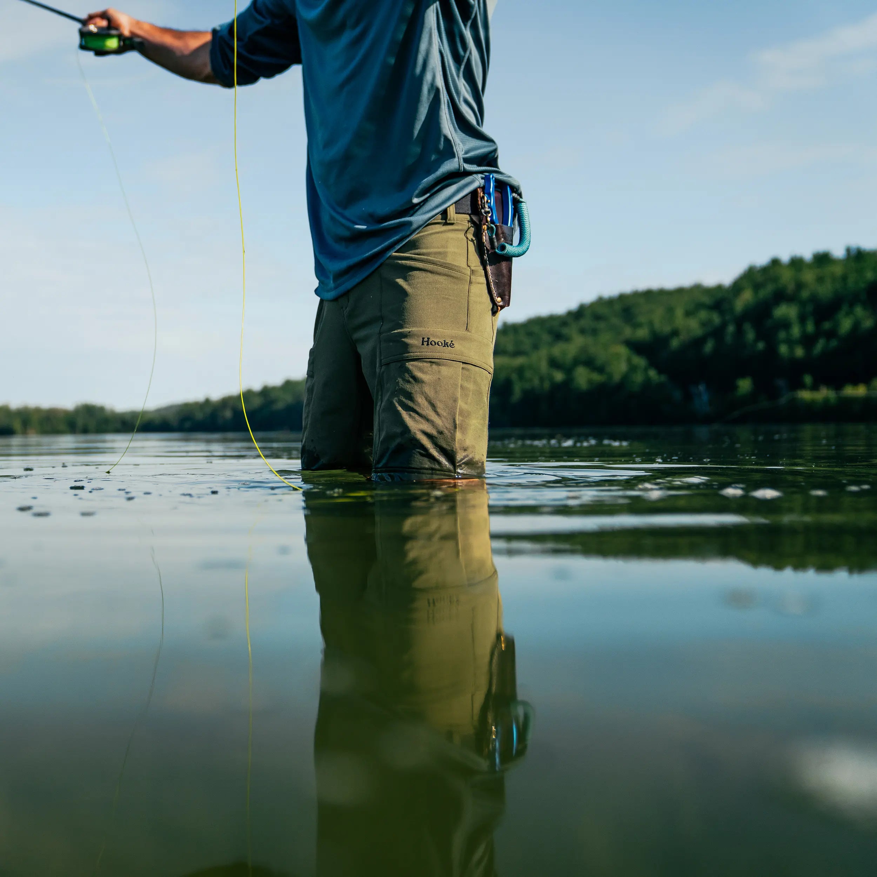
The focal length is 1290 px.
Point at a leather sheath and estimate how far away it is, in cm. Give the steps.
Position in the image: (489, 249)
Edge pixels: (475, 189), (507, 306)
Size in the image = sqrt((507 - 475)^2 + (306 - 189)^2) = 121 px
True size ≈ 19.1 cm
Distance = focal length * true size / size in the image = 1290 * 19.1 / 121 = 203.6 cm
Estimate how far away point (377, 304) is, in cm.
200.3
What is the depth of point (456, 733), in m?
1.000
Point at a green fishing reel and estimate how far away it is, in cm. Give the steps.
Position in the image: (106, 40)
Edge pixels: (79, 37), (142, 46)
Size in the image = sqrt((142 - 79)^2 + (46 - 37)^2) = 64 px
True size ≈ 11.0 cm
Distance = focal length * true size / size in the image = 1290 * 11.0 / 64 = 221.7 cm
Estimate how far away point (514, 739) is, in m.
0.997
